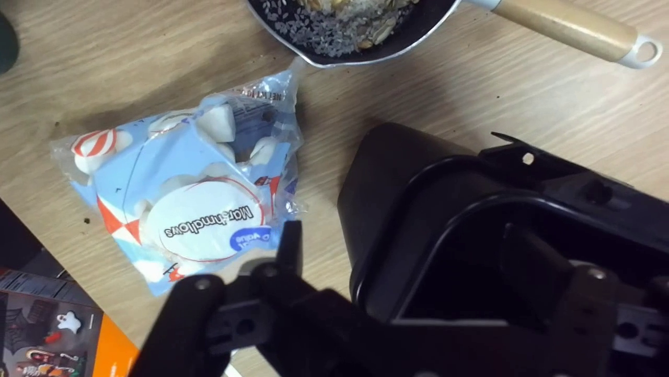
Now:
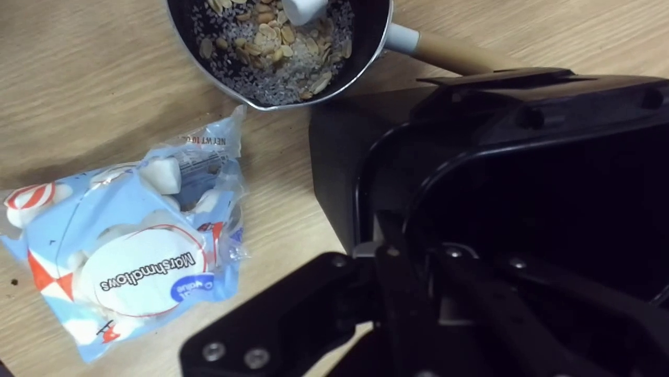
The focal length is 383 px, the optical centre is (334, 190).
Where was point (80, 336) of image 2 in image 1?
[148, 275]
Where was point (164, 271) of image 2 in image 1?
[223, 222]
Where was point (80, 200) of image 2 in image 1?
[140, 149]
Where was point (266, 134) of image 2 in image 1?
[321, 78]
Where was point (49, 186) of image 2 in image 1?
[110, 133]
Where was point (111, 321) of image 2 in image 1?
[175, 264]
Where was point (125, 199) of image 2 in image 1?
[183, 150]
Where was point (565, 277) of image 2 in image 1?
on the gripper
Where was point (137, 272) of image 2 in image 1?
[198, 222]
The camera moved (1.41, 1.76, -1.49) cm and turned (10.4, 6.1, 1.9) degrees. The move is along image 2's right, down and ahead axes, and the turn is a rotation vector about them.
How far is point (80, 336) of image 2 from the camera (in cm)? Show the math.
In image 1: (148, 275)
Lens distortion: small
Without the rotation = (148, 275) rotated by (-10.4, -6.1, -1.9) degrees = (85, 368)
Shift in y = 368 - 336 = 32 px
Pixels from centre = 368 - 190 = 178 px
Depth = (focal length * move down - pixels from centre * move ahead) / shift = (383 * 1.76 - 178 * (-1.49)) / 32 = (674.08 - (-265.22)) / 32 = 939.3 / 32 = 29.4 cm
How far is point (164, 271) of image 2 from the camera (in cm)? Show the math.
In image 1: (223, 222)
Lens distortion: small
Without the rotation = (223, 222) rotated by (-10.4, -6.1, -1.9) degrees = (175, 301)
Shift in y = 301 - 271 = 30 px
Pixels from centre = 301 - 190 = 111 px
Depth = (focal length * move down - pixels from centre * move ahead) / shift = (383 * 1.76 - 111 * (-1.49)) / 30 = (674.08 - (-165.39)) / 30 = 839.47 / 30 = 28.0 cm
